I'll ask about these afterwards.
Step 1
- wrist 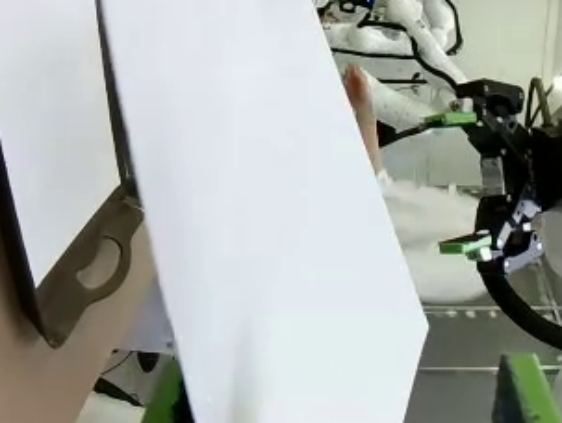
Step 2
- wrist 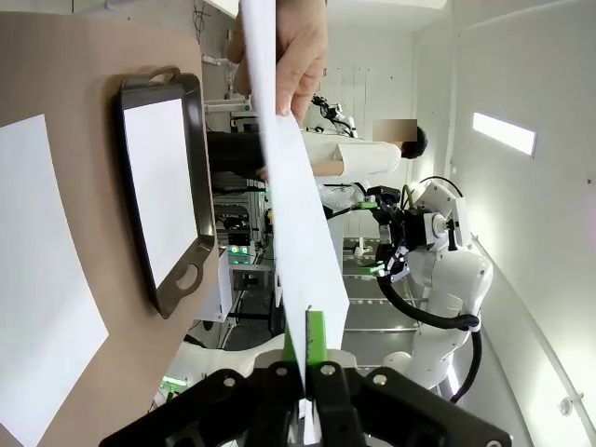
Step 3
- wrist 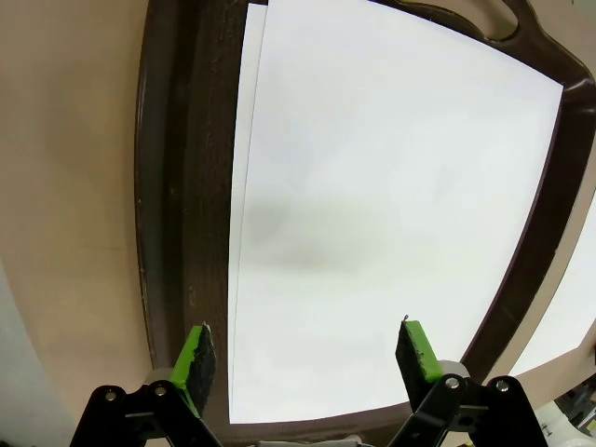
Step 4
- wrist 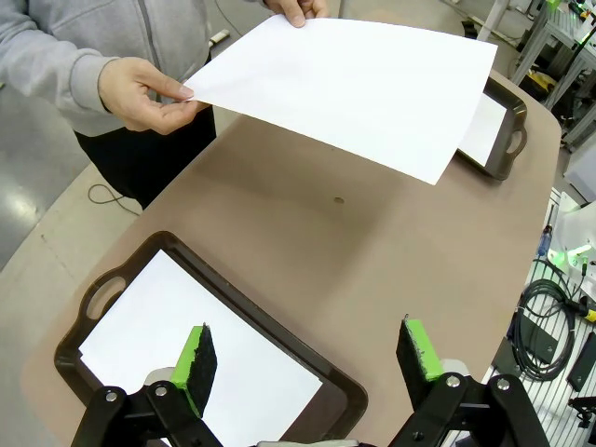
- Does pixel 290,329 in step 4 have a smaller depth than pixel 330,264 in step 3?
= No.
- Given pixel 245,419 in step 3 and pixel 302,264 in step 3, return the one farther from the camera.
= pixel 245,419 in step 3
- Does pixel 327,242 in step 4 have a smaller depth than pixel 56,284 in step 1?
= Yes.
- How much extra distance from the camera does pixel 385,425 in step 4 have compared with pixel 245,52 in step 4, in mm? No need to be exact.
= 79
